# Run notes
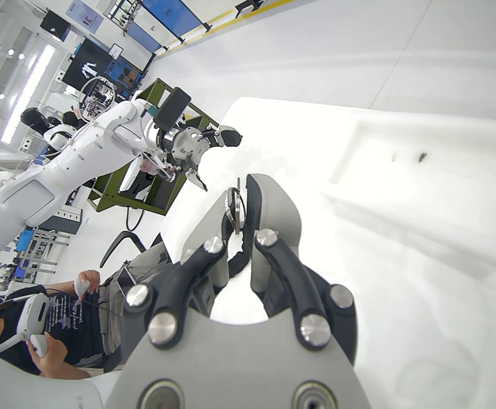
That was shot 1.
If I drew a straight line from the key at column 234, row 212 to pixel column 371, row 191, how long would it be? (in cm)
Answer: Roughly 30.1 cm in a straight line.
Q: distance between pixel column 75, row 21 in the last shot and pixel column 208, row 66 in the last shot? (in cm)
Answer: Looks like 365.0 cm.
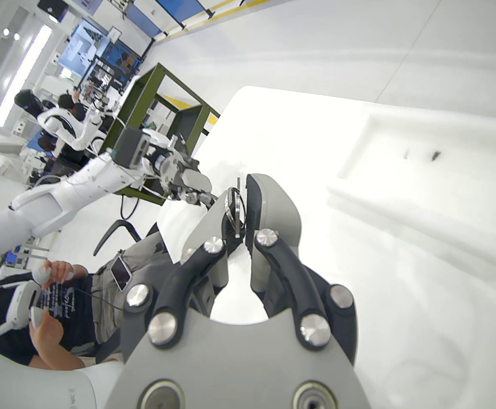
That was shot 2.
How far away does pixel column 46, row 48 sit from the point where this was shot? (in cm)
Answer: 361.0 cm, roughly.
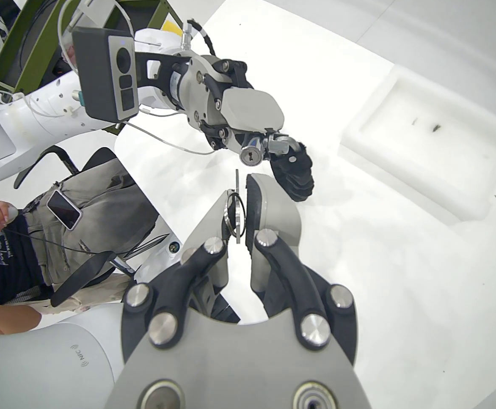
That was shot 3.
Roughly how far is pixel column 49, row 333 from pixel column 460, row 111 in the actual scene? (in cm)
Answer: Straight line: 76.5 cm.
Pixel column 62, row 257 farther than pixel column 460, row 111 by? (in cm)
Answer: Around 34.0 cm deeper.
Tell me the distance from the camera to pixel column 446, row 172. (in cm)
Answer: It's 32.9 cm away.
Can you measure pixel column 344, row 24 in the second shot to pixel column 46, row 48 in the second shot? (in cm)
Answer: Roughly 582.1 cm.
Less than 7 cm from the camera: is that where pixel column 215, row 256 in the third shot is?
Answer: no
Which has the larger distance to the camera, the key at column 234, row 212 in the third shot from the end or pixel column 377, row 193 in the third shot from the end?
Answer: The farther one is pixel column 377, row 193 in the third shot from the end.
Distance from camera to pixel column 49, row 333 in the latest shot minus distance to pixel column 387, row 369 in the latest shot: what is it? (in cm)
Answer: Roughly -4.8 cm.
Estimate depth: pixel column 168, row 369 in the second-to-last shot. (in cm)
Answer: About 5.5 cm.
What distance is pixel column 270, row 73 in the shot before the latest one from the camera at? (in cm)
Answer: 156.5 cm from the camera.
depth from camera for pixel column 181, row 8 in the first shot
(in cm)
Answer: 285.4 cm from the camera.
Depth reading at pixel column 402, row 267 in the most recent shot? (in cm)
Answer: I'd estimate 35.9 cm.
